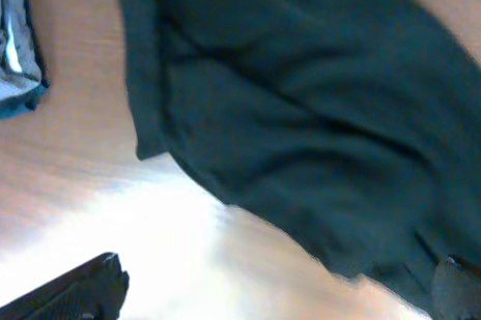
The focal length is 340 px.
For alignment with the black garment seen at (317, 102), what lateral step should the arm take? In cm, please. right 3.4cm
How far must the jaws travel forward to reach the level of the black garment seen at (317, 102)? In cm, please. approximately 22.5cm
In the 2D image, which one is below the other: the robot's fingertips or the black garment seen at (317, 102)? the robot's fingertips
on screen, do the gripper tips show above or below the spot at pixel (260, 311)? above
